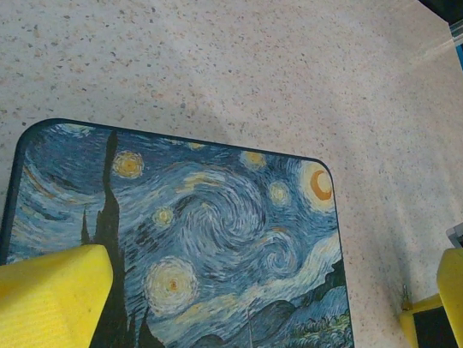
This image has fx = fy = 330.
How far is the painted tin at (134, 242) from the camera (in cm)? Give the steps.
Real span ≈ 17.4 cm
Opposite edges: (2, 221), (344, 276)
Apparent span = sqrt((344 - 2)^2 + (276 - 221)^2) = 346 px
Depth = focal length * real span / apparent span = 330 * 17.4 / 346 = 16.6 cm
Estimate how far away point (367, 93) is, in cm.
43.9
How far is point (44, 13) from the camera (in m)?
0.22
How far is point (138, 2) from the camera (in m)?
0.26
